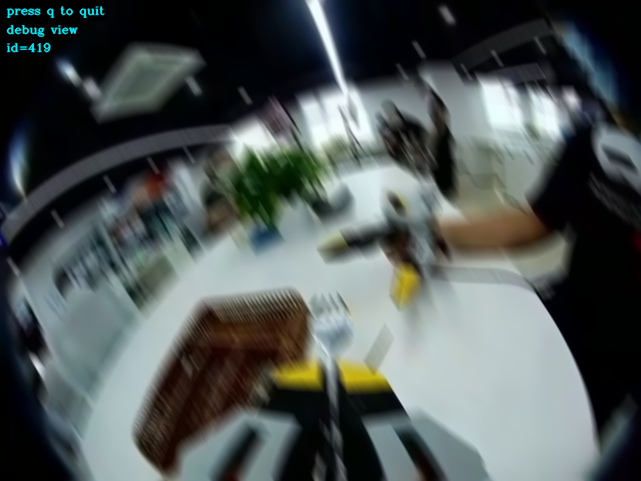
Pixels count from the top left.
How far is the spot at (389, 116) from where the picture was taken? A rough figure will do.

The depth is 2.5 m.

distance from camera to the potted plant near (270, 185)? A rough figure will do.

The camera is 0.6 m from the potted plant near (270, 185).

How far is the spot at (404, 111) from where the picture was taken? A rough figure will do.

3.7 m.

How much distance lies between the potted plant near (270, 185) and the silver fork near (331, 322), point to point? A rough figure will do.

I get 0.6 m.

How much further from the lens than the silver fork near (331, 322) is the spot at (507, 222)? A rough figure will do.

It's 0.2 m farther away.

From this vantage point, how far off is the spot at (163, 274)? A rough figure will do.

That's 2.3 m.

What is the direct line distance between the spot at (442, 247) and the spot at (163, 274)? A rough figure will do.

Close to 3.2 m.

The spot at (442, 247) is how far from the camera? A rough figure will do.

Roughly 0.3 m from the viewpoint.

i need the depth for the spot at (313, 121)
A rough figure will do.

It's about 3.9 m away.

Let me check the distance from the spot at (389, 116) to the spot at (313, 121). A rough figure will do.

Roughly 2.0 m in a straight line.

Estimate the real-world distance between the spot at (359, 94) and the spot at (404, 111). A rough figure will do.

~1.1 m

